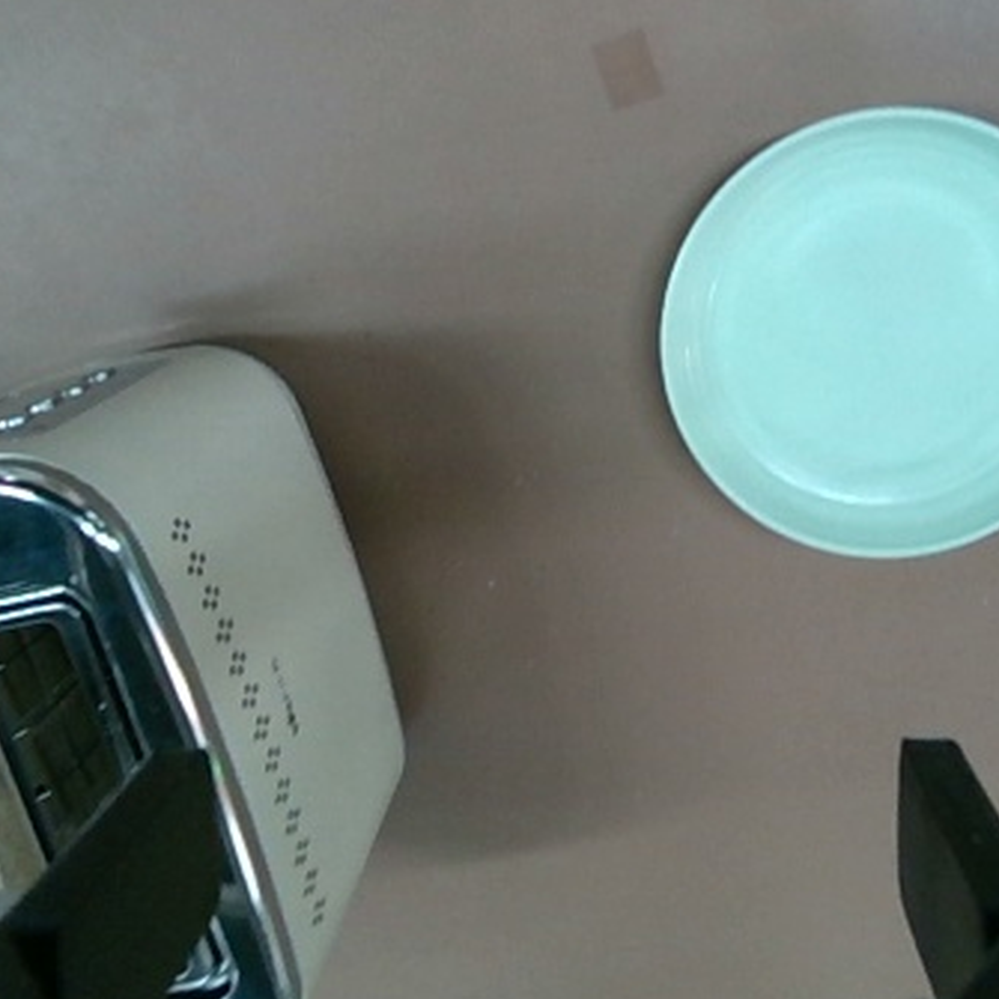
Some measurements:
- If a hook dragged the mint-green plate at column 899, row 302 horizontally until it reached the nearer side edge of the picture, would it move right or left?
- Right.
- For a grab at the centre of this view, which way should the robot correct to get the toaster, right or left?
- Left.
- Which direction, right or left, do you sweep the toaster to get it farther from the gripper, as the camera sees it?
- Left.
